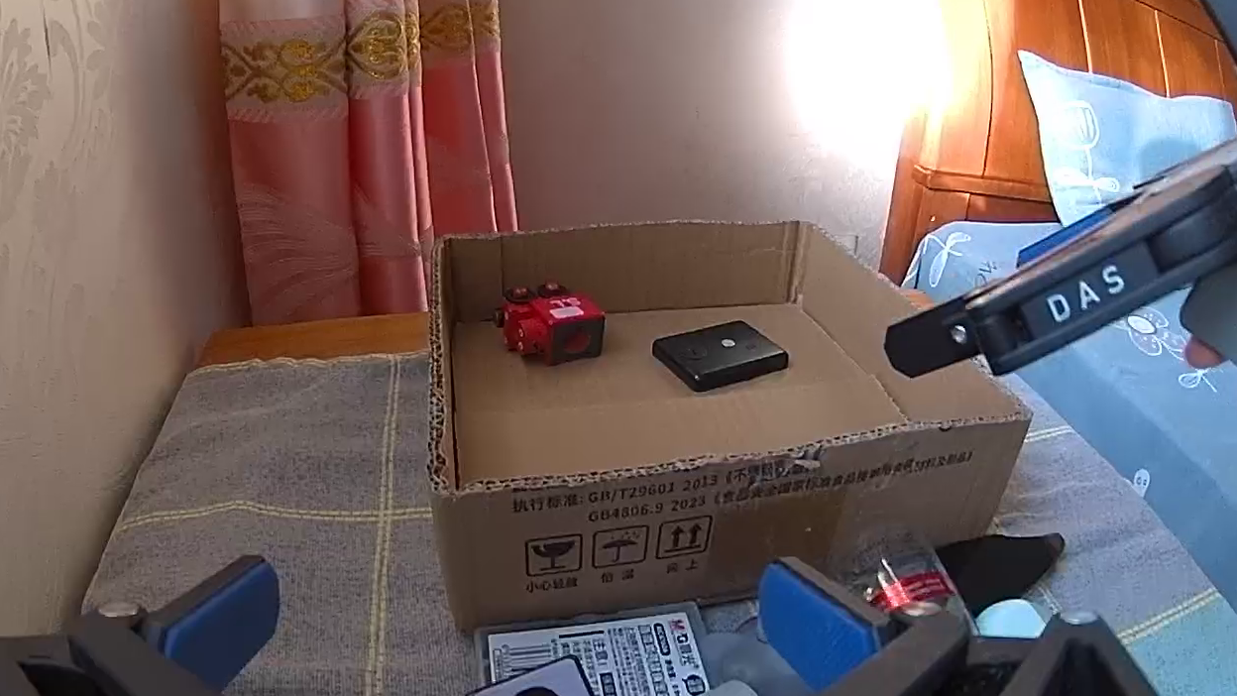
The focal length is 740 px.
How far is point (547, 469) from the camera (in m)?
0.338
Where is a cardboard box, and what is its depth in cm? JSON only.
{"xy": [592, 485], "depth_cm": 24.2}
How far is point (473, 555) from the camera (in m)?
0.251
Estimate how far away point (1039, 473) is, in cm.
34.5
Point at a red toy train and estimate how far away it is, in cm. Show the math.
Pixel: (554, 324)
Opposite edges: (502, 305), (601, 341)
Size in the image = √((601 − 502)² + (341 − 305)²) = 105 px
Physical size ≈ 6.1 cm
Depth = focal length × physical size / size in the image = 740 × 6.1 / 105 = 43.0 cm
